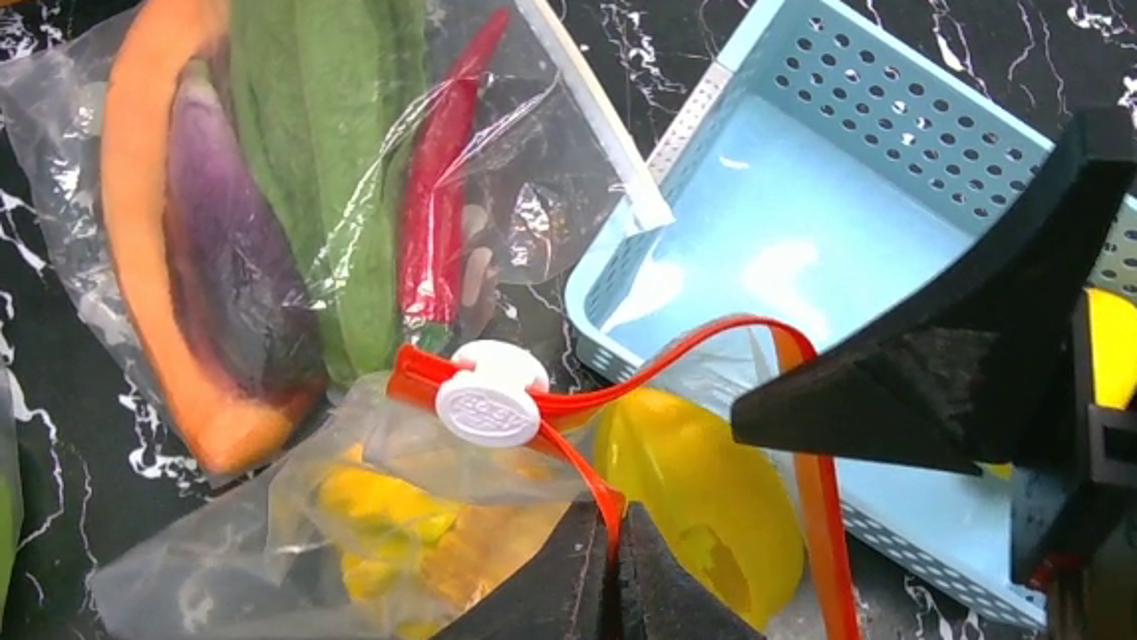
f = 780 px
Can I get the width of the aubergine in centimeters? Round it.
Answer:
5cm.
Identify the one closer to the camera: the blue basket or the aubergine.
Answer:
The aubergine.
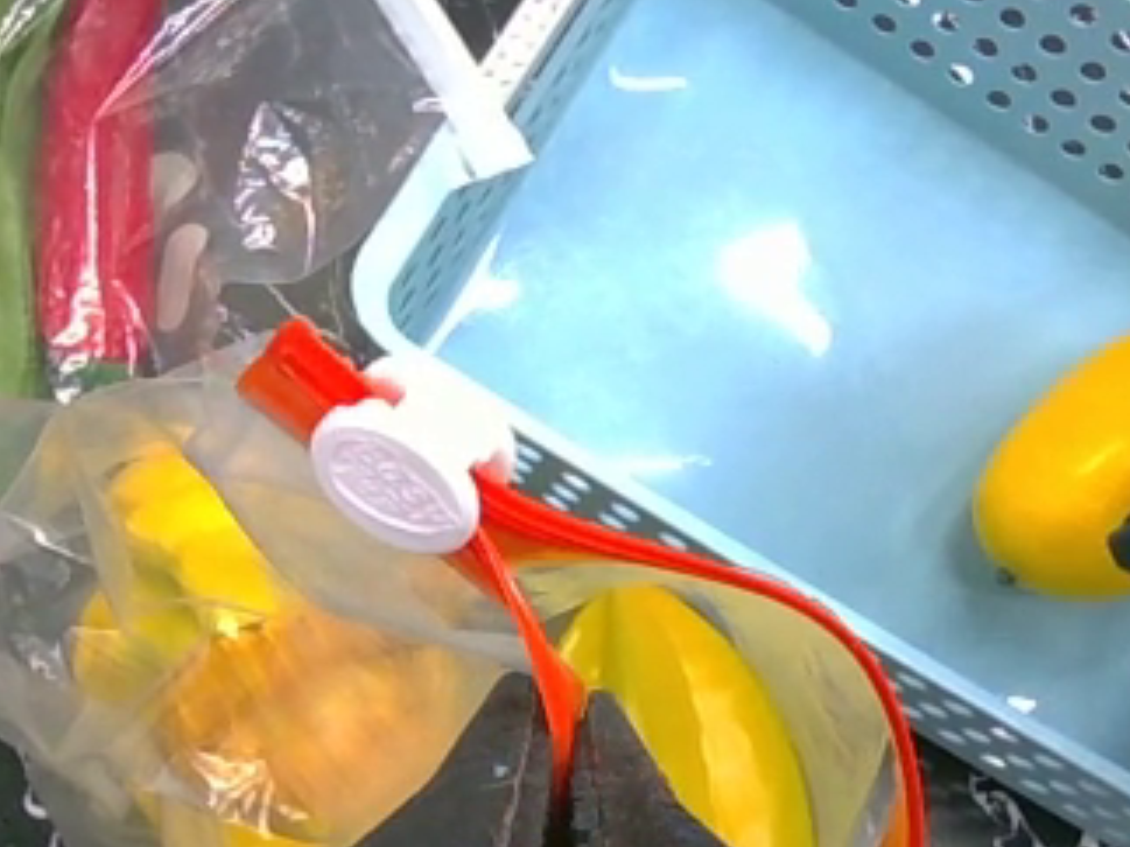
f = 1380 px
Identify the one closer to the camera: the red chilli or the blue basket.
Answer:
The red chilli.
